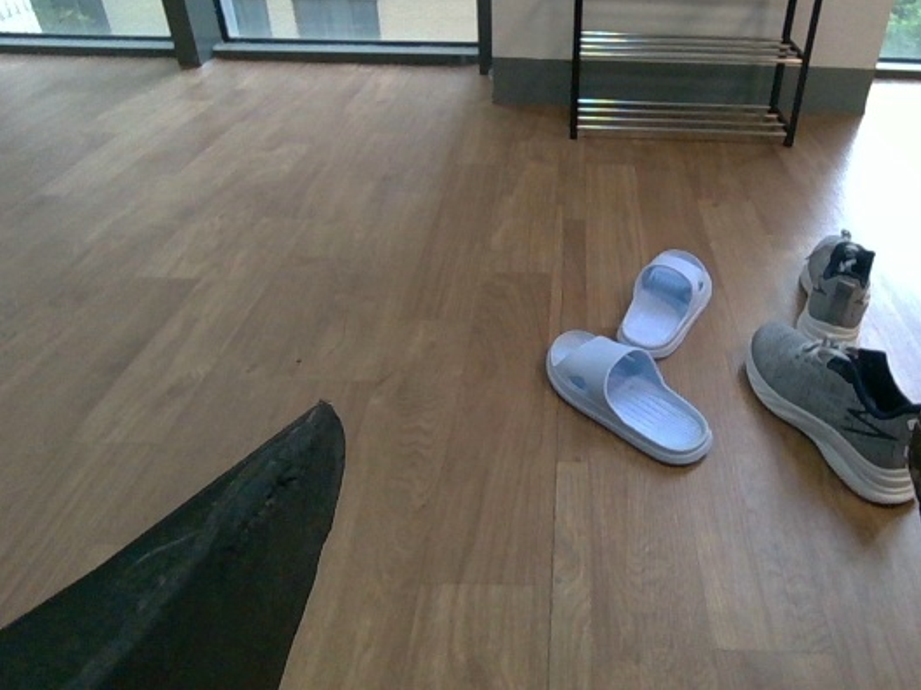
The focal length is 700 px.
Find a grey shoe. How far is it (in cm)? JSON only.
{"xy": [834, 392], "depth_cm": 76.7}
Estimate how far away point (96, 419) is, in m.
0.789
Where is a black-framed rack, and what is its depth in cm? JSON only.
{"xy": [595, 115], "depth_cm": 165.6}
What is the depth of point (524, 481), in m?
0.727
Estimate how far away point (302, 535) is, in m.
0.087
